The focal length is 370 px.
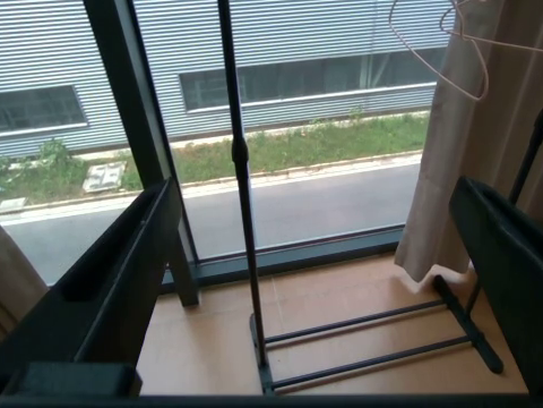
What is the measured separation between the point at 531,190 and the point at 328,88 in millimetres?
729

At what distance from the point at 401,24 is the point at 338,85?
0.795ft

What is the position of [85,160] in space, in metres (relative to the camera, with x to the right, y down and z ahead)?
(-0.558, -0.131, 1.137)

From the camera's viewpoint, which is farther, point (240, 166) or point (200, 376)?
point (200, 376)

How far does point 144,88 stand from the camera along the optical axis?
982 millimetres

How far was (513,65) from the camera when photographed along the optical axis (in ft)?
3.037

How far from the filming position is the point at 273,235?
148.6 centimetres

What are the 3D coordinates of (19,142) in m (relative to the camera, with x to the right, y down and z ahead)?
(-0.700, -0.172, 1.061)

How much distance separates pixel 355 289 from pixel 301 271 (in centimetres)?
23.3

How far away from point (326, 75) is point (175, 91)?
0.451 metres

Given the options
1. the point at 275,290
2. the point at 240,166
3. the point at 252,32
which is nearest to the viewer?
the point at 240,166

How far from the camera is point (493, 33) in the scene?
872 millimetres

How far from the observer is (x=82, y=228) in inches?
49.93

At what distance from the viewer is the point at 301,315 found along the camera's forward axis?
4.444 feet

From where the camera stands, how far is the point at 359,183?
140.5 cm

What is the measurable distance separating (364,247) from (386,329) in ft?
1.150

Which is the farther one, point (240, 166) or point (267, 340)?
point (267, 340)

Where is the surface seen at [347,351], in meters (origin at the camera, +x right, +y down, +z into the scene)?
(0.255, 0.496, 1.231)

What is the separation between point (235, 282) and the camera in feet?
4.917

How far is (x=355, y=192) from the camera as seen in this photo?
1424 millimetres

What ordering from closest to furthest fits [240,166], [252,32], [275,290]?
[240,166] < [252,32] < [275,290]

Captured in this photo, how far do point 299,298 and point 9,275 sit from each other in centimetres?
92.5
